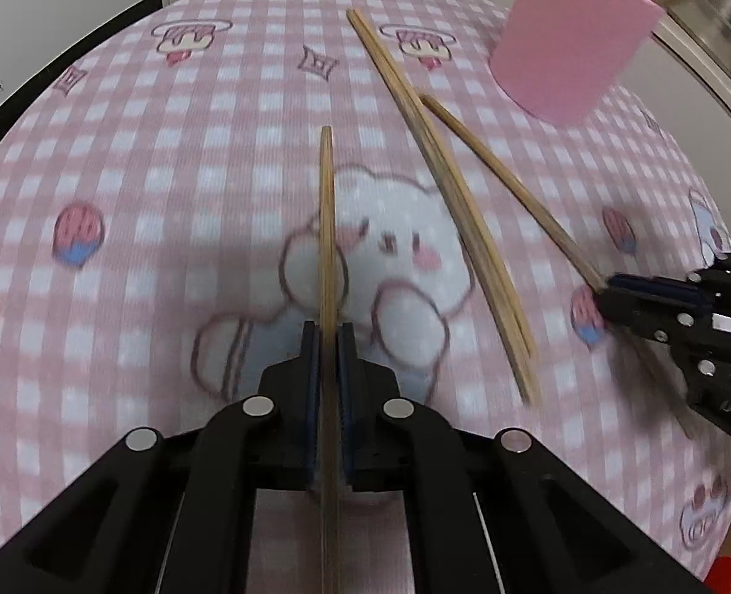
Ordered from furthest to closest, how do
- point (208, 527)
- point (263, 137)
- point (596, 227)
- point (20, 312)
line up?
point (596, 227) > point (263, 137) > point (20, 312) > point (208, 527)

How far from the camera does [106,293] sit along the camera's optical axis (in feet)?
0.387

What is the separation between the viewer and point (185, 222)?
134 mm

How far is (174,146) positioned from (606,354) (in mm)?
223

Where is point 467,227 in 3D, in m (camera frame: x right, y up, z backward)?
(0.044, 0.029, -0.157)

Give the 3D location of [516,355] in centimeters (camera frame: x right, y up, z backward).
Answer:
(6.1, -2.5, -14.4)

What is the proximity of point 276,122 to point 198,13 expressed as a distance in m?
0.129

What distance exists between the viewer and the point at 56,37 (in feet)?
2.495

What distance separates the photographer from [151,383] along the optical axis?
11.3 centimetres

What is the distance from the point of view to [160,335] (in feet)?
0.390

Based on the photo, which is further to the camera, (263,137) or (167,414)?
(263,137)

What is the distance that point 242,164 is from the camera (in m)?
0.148

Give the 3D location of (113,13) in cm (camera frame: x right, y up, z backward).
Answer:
(-97.5, 107.8, -91.4)

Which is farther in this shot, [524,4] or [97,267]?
[524,4]

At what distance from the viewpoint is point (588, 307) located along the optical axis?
16.0 cm

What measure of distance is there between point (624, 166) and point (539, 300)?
0.147 metres

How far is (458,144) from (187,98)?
140mm

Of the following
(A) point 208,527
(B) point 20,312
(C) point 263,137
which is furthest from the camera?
(C) point 263,137

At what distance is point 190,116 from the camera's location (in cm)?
15.1

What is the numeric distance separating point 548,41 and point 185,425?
0.248 m

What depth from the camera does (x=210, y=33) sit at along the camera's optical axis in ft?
0.576

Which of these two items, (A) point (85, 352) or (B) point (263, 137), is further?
(B) point (263, 137)

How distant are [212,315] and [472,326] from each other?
0.318 ft
